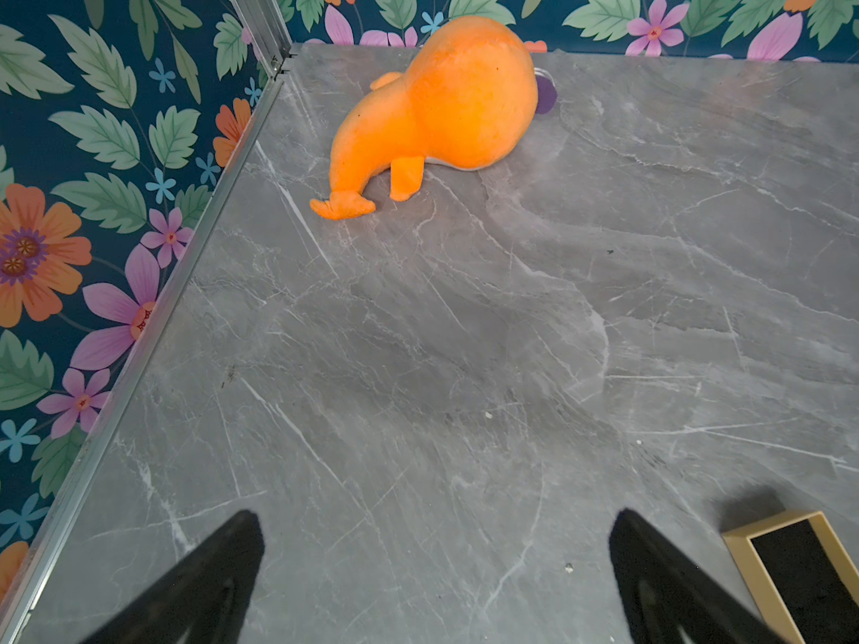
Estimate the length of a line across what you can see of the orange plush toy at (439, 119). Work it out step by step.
Physical size ≈ 22.5 cm
Endpoints: (320, 215), (526, 49)
Size in the image = √((526 - 320)² + (215 - 49)²) = 265 px
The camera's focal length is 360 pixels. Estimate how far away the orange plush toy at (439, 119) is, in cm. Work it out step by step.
Depth = focal length × physical size / size in the image = 360 × 22.5 / 265 = 30.6 cm
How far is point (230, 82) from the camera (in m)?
0.442
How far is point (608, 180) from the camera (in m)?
0.345
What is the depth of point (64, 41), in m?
0.290
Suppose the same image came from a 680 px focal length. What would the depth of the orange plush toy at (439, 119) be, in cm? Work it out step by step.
Depth = focal length × physical size / size in the image = 680 × 22.5 / 265 = 57.7 cm
